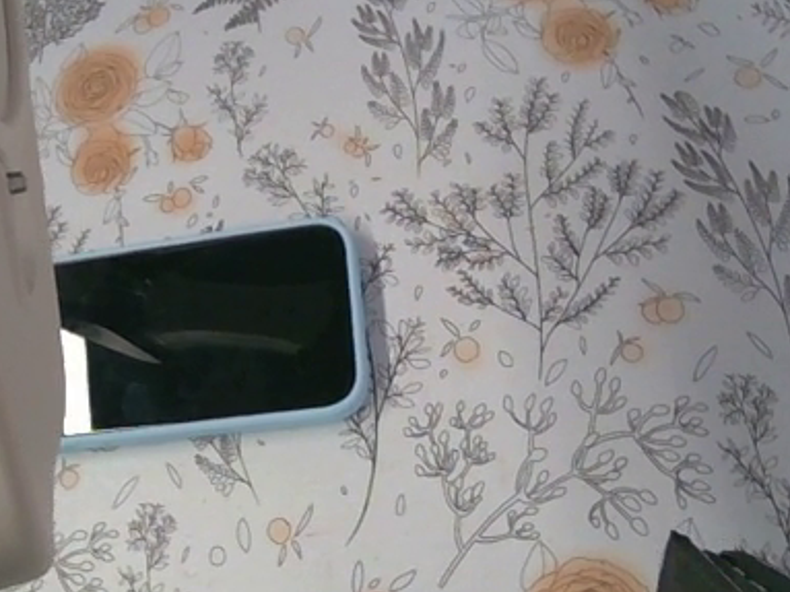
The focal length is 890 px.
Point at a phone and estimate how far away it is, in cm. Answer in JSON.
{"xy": [213, 331], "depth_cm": 32.2}
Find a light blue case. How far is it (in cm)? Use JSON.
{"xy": [304, 417], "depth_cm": 30.4}
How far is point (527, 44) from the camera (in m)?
0.353
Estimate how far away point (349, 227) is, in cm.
33.9
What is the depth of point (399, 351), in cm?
31.5
